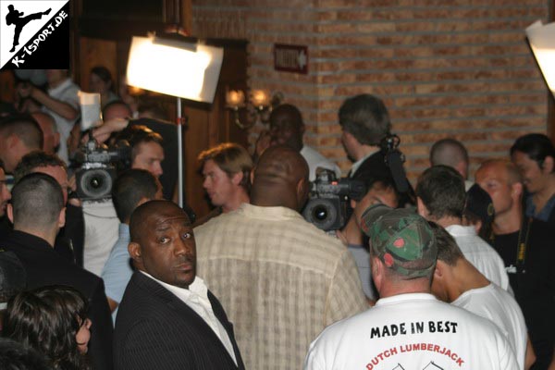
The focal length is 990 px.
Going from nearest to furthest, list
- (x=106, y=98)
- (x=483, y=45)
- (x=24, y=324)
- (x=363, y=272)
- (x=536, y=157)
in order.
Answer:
(x=24, y=324) < (x=363, y=272) < (x=536, y=157) < (x=483, y=45) < (x=106, y=98)

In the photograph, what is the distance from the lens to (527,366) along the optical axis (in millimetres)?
4398

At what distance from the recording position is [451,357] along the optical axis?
10.7 ft

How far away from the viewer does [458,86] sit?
851cm

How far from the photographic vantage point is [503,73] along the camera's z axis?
860 cm

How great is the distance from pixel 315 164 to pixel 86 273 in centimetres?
347

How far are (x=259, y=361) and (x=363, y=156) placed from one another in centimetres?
240

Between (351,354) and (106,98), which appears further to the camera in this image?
(106,98)

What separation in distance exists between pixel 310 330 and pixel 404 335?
1194 mm

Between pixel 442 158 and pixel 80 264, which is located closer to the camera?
pixel 80 264

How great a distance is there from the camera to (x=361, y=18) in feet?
26.8

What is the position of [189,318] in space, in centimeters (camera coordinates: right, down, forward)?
(-33, 51, 375)

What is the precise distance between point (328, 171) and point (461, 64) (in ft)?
10.9

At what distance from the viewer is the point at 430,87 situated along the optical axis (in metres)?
8.43

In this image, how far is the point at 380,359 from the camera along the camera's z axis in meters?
3.25

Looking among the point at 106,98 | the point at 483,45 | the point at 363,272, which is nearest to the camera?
the point at 363,272

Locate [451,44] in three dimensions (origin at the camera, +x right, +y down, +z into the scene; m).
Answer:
(1.48, -1.19, 8.44)

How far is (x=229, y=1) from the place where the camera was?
31.7 feet

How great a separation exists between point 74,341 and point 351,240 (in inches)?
98.7

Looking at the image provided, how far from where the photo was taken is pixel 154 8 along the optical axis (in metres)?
11.0

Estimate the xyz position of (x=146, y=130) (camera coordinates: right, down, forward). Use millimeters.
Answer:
(-899, -372, 6809)

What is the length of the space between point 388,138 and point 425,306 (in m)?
2.92
